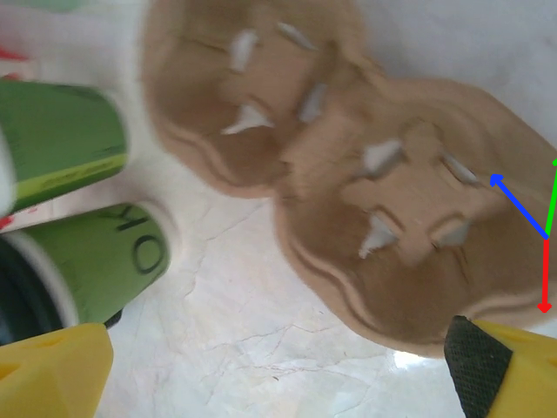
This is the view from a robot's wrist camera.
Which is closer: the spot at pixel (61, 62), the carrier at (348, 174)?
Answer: Closer: the carrier at (348, 174)
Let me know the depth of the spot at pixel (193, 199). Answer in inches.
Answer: Its depth is about 10 in.
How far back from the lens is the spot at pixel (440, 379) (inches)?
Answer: I'd say 8 in.
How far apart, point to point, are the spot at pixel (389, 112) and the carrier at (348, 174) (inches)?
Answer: Roughly 2 in.
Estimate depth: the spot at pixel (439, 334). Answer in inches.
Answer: Approximately 6 in.
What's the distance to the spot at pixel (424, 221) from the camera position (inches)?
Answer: Its depth is about 7 in.
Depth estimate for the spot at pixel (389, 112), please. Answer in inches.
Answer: 5 in.
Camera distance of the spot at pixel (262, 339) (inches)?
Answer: 10 in, roughly.
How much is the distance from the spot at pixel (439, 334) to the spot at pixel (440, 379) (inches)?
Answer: The distance is about 3 in.
